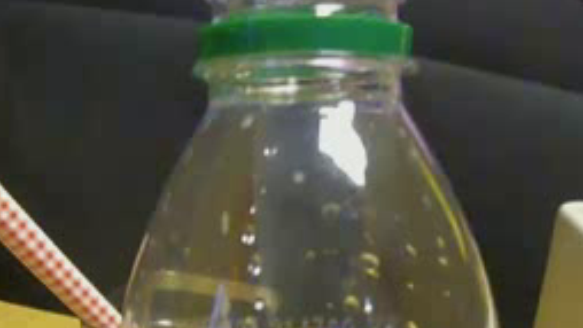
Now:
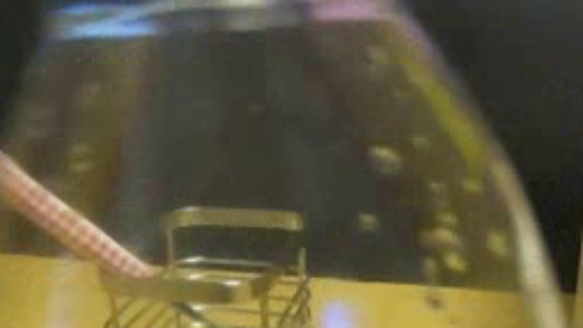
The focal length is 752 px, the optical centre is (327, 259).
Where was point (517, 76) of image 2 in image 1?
[486, 176]
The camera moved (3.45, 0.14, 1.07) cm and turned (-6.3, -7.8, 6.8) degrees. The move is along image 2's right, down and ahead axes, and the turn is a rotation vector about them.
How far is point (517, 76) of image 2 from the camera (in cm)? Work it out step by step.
Match in image 1: (486, 176)
Lens distortion: too large to triangulate
Estimated depth ≈ 51.7 cm
